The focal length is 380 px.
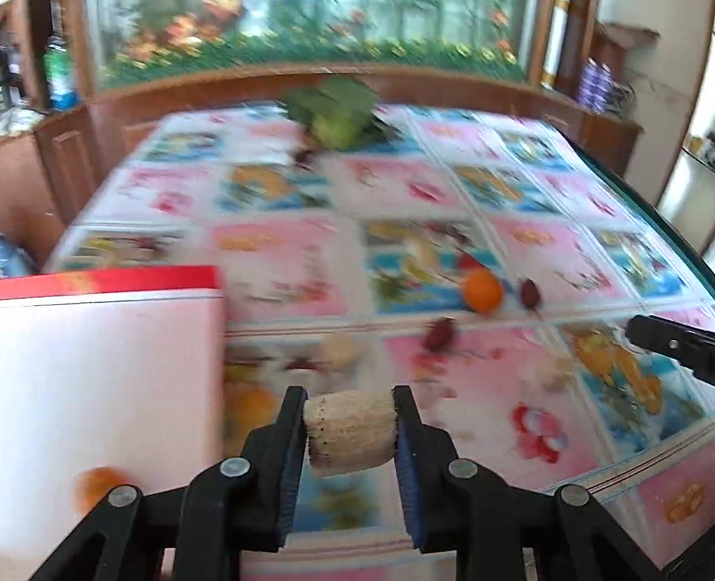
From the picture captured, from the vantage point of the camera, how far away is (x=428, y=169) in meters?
0.470

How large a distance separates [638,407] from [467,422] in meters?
0.148

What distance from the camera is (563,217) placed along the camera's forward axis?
0.415 metres

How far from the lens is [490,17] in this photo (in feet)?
3.827

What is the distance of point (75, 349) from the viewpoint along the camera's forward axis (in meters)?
0.211

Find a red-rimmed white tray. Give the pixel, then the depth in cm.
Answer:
[64,390], 18.6 cm

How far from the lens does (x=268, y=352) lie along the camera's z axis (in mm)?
242

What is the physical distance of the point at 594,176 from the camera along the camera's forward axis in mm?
553

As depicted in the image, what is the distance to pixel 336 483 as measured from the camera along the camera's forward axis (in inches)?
7.08

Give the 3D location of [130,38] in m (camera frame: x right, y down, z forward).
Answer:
(-0.820, -0.942, 0.955)

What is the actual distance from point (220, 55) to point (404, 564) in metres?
1.458

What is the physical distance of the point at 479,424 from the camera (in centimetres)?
21.1

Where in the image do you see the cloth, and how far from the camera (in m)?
(563, 258), 0.348 m

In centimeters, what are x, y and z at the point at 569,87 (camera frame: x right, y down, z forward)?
(98.7, -94.7, 135.1)

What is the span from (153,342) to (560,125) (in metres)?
1.682

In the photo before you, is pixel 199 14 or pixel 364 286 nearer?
pixel 364 286

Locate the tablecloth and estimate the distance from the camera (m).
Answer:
(563,451), 0.194 m

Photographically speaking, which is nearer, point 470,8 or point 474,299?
point 474,299

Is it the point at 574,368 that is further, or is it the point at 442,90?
the point at 442,90

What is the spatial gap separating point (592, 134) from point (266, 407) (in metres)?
1.699
